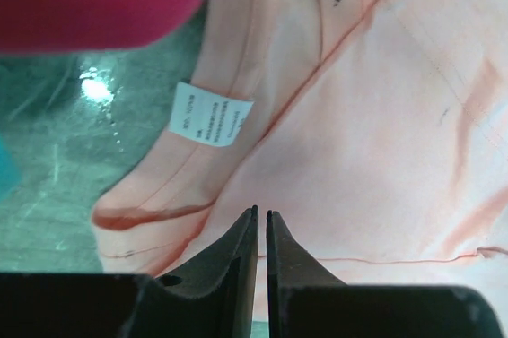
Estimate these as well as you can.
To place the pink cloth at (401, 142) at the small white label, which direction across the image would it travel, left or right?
Left
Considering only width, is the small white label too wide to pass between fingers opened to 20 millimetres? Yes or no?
Yes
